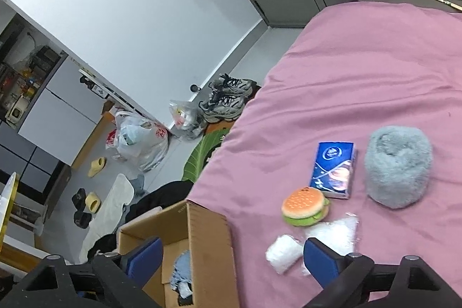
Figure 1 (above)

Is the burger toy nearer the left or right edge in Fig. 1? Right
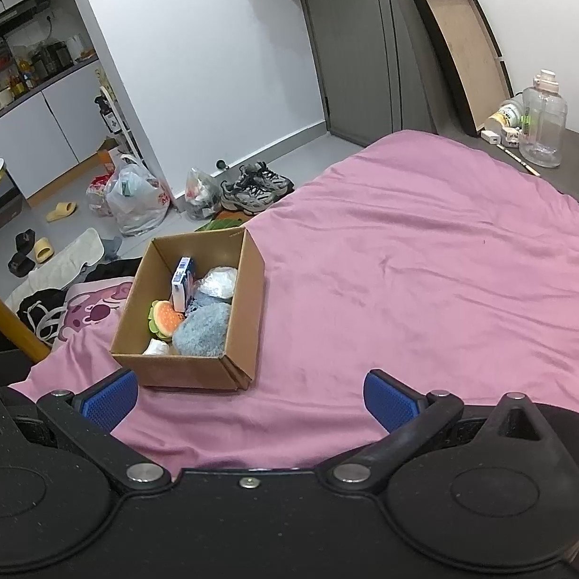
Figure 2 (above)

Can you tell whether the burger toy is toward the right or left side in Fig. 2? Left
